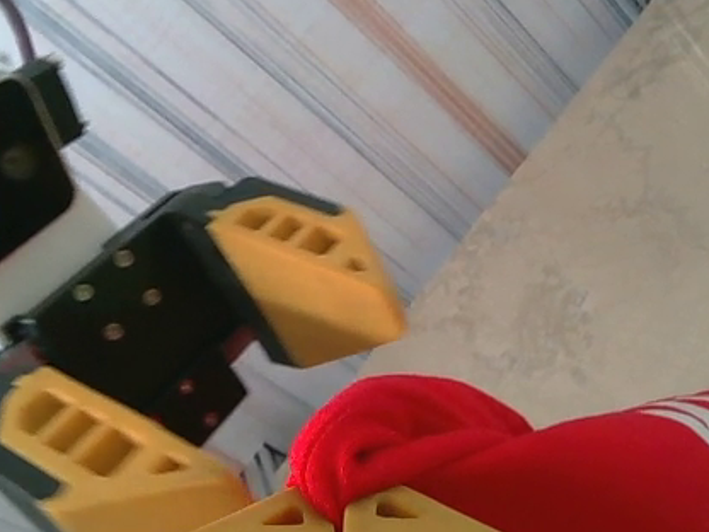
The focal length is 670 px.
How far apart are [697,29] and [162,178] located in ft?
1.872

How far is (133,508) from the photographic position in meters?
0.129

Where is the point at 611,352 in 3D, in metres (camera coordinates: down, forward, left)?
(0.066, 0.520, -0.197)

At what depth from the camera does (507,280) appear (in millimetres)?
671

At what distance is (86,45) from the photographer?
0.666 m

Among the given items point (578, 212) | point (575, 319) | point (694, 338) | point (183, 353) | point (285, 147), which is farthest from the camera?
point (285, 147)

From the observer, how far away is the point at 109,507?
129 mm

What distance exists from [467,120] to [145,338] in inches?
26.50

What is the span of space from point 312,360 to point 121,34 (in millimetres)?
575

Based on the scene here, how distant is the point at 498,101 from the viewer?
0.818 meters

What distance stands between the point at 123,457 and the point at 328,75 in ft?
2.154

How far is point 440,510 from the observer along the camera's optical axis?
80 mm

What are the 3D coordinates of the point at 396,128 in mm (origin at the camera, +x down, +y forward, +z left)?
(-161, 790, -49)

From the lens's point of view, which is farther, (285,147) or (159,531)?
(285,147)

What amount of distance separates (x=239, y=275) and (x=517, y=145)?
27.39 inches

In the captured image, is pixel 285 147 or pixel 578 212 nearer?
pixel 578 212

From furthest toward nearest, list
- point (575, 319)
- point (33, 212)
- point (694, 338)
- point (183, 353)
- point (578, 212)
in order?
point (578, 212)
point (575, 319)
point (694, 338)
point (183, 353)
point (33, 212)

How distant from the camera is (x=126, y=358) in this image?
196 mm

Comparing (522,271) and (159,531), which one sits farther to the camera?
(522,271)

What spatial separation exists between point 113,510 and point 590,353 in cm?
46.9

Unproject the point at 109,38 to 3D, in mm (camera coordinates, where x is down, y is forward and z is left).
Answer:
(-230, 671, 247)

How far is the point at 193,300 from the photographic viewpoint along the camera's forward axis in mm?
213

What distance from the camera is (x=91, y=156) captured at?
0.697 metres
